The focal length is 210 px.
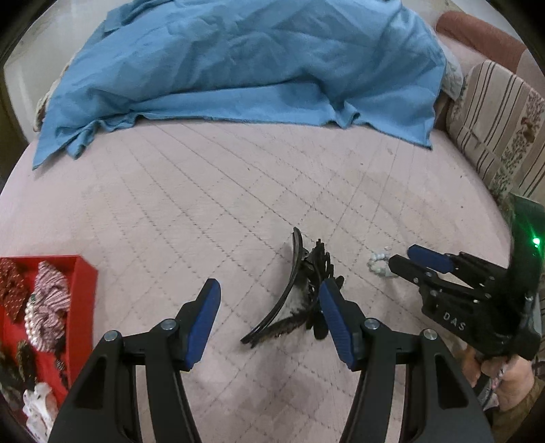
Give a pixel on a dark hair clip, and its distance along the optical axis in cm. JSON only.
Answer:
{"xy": [300, 293], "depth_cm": 17.3}

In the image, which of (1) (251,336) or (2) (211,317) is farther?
(1) (251,336)

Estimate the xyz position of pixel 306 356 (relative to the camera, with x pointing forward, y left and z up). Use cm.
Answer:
(14.3, -2.9, -10.2)

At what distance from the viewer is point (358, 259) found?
0.195 meters

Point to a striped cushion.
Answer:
(501, 133)

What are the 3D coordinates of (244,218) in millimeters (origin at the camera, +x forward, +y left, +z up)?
(209, 27, 10)

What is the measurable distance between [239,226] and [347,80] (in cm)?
35.2

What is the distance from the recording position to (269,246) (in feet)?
0.640

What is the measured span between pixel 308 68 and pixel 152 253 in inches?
14.64

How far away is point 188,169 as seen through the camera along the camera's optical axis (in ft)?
0.793

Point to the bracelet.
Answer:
(380, 262)

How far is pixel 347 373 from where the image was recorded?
13.5 centimetres

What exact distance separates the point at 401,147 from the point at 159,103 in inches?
18.48

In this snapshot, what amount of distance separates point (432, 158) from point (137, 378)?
1.834 feet

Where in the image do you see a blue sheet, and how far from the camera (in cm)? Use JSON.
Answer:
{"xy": [238, 68], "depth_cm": 28.3}

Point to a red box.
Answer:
[82,300]

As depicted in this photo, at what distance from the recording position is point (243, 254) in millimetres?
188

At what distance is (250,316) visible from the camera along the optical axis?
0.521ft

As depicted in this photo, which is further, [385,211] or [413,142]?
[413,142]

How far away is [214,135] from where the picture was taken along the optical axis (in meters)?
0.285

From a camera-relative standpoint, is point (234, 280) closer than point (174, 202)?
Yes

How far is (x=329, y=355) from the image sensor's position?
144 millimetres
